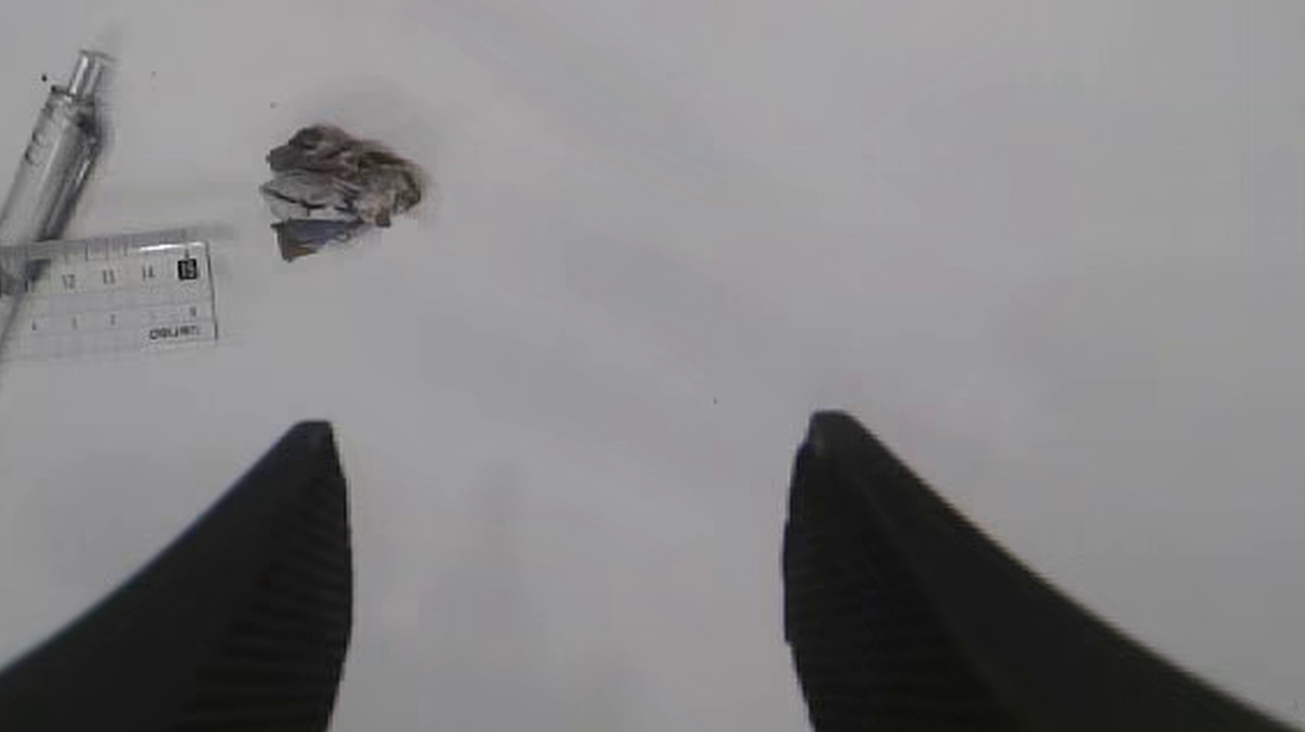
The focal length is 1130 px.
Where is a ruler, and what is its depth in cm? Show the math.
Pixel: (132, 292)
Opposite edges: (16, 247), (26, 357)
Span in pixels = √((26 - 16)² + (357 - 247)²) = 110 px
Physical span ≈ 2.9 cm
Depth = focal length · physical span / span in pixels = 1130 · 2.9 / 110 = 29.8 cm
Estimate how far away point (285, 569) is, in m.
0.095
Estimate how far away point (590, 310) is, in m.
0.292
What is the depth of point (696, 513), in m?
0.295
